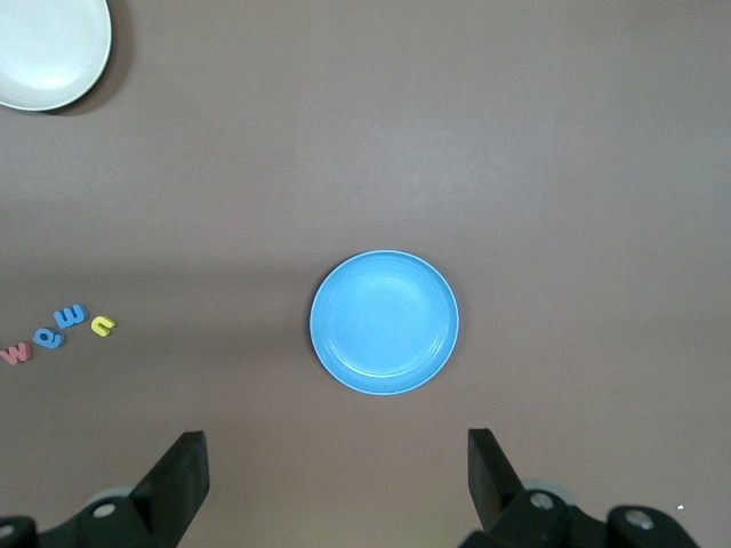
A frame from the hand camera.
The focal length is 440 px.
the point at 581,373 camera depth - 633 millimeters
the point at 692,379 camera depth - 642 millimeters
the point at 552,196 camera depth - 594 millimeters
the point at 151,281 camera depth - 587 millimeters
the point at 387,525 camera depth - 655 millimeters
the point at 545,319 camera depth - 619 millimeters
the point at 414,340 depth - 607 millimeters
